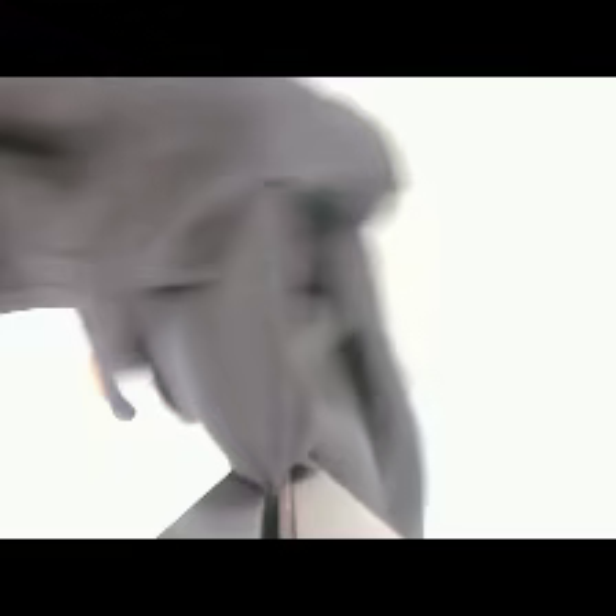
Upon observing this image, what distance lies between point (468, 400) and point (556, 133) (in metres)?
0.139

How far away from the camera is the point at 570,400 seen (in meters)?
0.311

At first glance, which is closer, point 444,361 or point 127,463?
point 444,361

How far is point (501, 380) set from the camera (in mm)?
328

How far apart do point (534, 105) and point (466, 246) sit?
73 mm

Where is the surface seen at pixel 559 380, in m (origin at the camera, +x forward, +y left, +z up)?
(0.313, -0.145, -0.019)

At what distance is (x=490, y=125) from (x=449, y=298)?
0.090 meters

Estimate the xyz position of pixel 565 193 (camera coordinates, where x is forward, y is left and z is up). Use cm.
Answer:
(30.1, -14.2, 7.1)

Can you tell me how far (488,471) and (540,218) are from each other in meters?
0.134

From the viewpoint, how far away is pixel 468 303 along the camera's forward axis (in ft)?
1.095

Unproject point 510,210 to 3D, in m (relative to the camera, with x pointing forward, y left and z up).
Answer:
(0.317, -0.122, 0.066)

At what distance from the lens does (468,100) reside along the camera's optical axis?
0.323 metres

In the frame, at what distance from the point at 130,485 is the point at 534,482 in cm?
30.3

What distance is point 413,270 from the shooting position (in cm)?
34.9

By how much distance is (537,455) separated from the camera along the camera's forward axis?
1.058ft

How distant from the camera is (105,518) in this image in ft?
1.696

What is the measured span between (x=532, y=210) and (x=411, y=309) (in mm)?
80

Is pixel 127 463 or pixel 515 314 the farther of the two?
pixel 127 463

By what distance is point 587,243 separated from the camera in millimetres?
298

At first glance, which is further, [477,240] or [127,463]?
[127,463]

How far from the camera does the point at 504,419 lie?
33.0 cm
